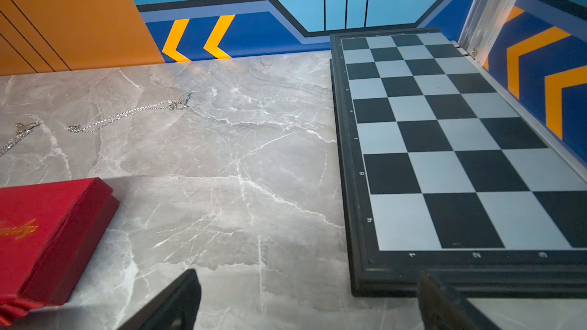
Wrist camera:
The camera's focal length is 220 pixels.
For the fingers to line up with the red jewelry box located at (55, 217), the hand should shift eighteen centimetres left.
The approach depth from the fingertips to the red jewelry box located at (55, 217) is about six centimetres.
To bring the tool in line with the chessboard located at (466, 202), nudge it right.
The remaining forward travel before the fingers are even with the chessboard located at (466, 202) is five centimetres.
